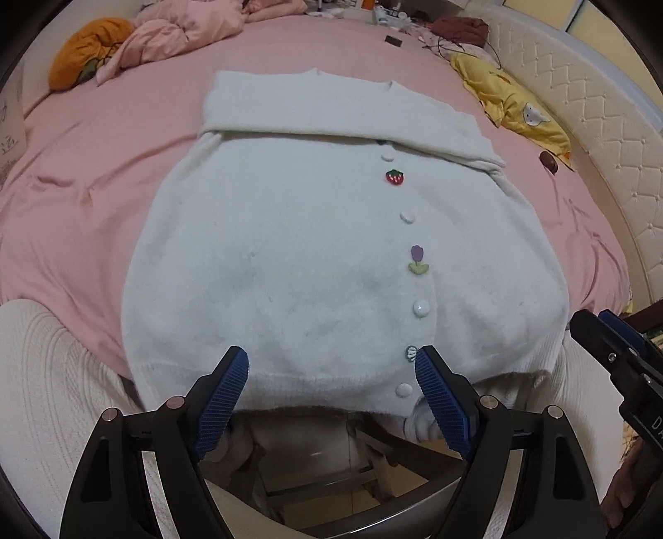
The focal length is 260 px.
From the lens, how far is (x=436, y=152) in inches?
11.87

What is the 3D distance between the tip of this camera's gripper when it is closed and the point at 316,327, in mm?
60

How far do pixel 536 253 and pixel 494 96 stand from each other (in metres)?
0.586

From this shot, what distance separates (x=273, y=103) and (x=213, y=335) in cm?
30.4

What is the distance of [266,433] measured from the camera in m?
0.535

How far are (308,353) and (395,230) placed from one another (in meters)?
0.133

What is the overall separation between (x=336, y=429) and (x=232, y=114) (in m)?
0.682

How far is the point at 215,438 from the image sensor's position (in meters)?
0.070

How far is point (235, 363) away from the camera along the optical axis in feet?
0.321

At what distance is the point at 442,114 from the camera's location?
368mm

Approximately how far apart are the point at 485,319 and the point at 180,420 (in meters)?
0.251

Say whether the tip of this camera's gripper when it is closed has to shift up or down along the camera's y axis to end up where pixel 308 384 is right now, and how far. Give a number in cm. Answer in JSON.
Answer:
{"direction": "down", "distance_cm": 4.4}

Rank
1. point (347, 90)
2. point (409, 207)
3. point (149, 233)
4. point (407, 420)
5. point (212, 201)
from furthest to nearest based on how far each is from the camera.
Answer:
1. point (407, 420)
2. point (347, 90)
3. point (409, 207)
4. point (212, 201)
5. point (149, 233)

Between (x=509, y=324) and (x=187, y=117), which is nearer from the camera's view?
(x=509, y=324)

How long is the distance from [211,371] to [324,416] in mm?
500

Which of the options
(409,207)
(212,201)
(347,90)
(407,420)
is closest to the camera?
(212,201)

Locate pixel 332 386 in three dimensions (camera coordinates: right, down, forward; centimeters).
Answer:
(0.2, 8.2, 18.7)

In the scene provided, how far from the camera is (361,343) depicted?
7.62 inches

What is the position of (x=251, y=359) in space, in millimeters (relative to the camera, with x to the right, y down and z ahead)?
(-58, 57, 175)

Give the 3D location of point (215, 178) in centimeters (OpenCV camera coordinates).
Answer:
(-11.2, -10.0, 21.6)

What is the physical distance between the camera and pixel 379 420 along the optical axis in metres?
0.460

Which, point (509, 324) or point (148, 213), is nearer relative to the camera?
point (148, 213)

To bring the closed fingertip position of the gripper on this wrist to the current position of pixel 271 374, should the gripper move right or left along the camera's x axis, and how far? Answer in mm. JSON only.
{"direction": "left", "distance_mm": 44}

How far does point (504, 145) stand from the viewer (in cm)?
42.5

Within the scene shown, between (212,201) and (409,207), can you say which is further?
(409,207)

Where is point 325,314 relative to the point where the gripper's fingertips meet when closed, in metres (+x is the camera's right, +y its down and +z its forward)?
(-0.003, -0.009, 0.063)

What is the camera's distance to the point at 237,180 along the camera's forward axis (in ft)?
0.723
